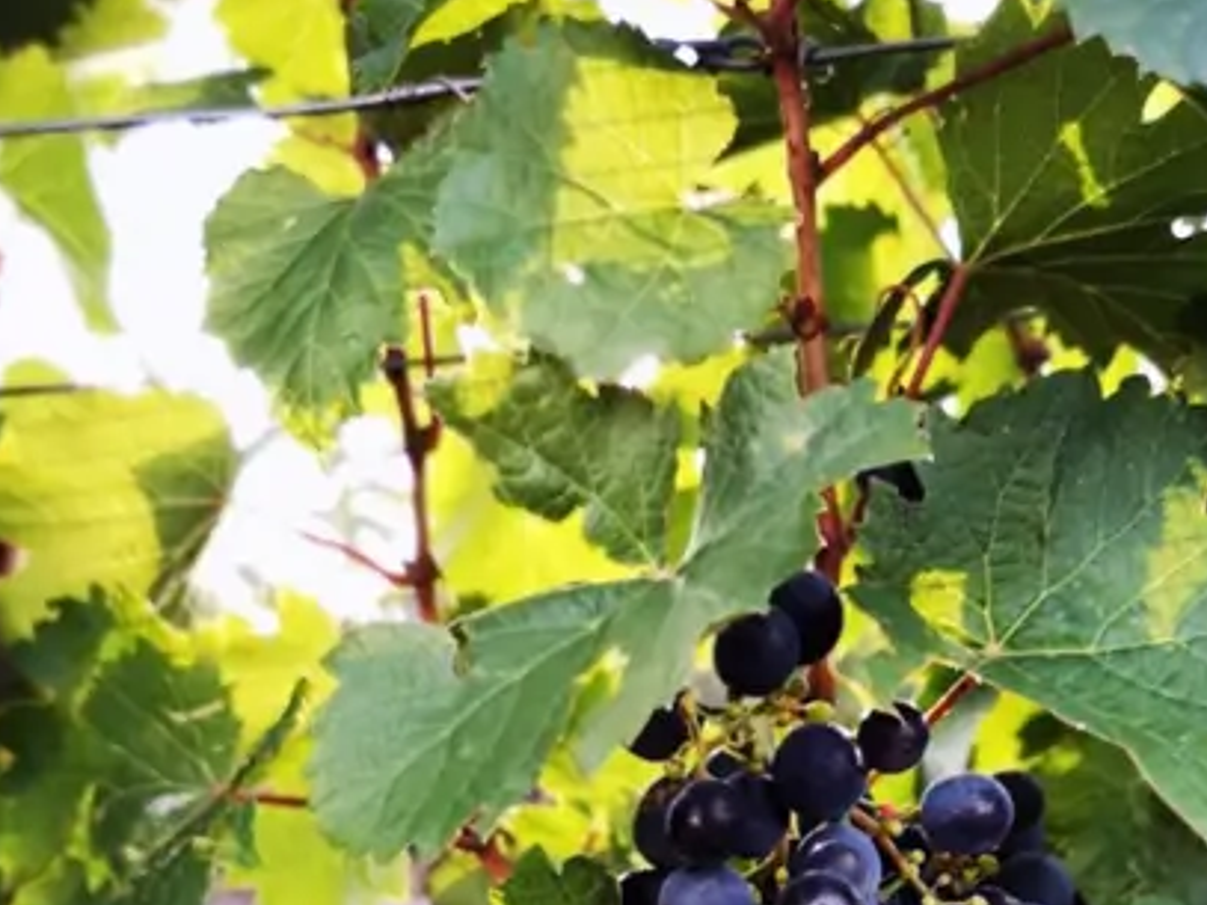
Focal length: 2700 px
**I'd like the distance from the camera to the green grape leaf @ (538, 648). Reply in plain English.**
Approximately 17.7 in.

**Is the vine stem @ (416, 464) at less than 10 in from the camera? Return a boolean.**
false

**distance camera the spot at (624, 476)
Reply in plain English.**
18.2 in or so.

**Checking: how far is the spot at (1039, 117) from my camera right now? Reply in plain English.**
That's 19.8 in.

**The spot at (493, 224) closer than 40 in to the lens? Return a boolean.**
true

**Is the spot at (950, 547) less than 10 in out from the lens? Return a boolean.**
false

